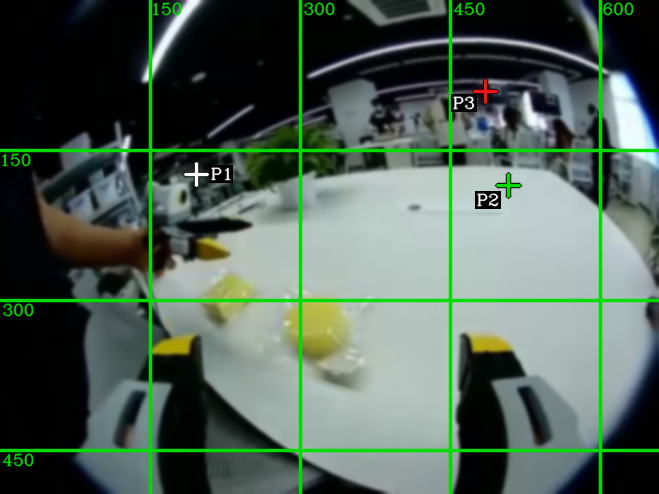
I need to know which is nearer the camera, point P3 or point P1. Point P3, by the look of it.
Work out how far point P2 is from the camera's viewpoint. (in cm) I'd estimate 55.0 cm.
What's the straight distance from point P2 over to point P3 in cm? Roughly 266.5 cm.
